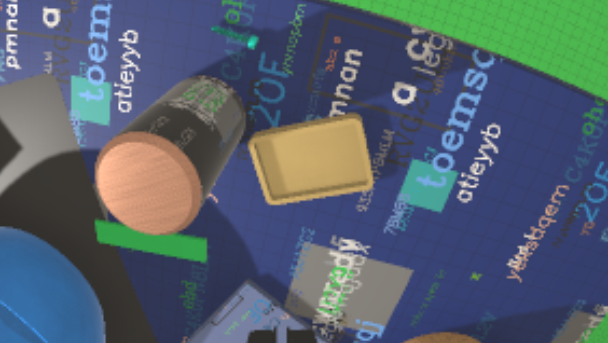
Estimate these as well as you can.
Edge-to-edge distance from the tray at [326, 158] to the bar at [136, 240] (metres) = 0.077
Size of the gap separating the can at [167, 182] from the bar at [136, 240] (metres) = 0.084
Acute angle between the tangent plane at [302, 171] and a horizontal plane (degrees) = 0
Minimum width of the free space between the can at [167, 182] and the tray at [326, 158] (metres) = 0.007
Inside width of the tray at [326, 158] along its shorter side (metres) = 0.051
